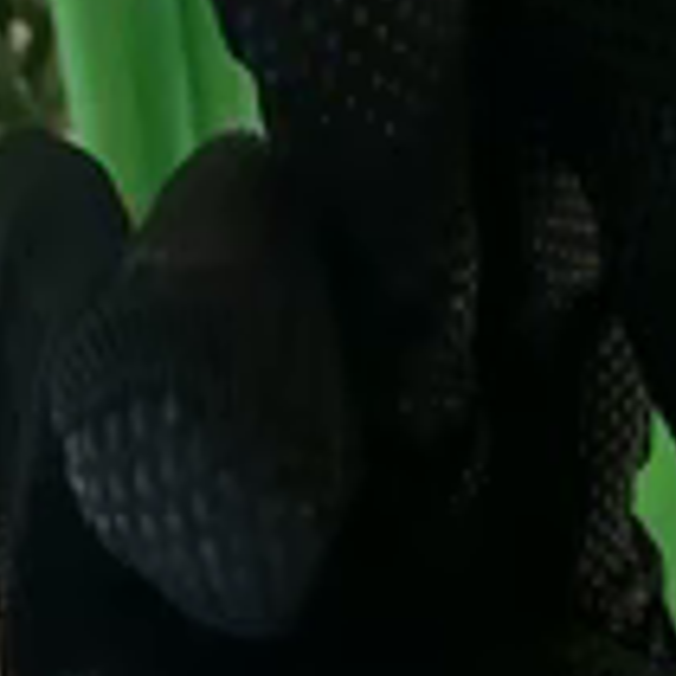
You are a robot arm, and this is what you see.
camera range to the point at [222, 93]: 4.5 feet
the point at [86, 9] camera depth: 4.3 feet
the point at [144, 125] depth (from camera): 4.5 feet
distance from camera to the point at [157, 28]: 4.5 feet
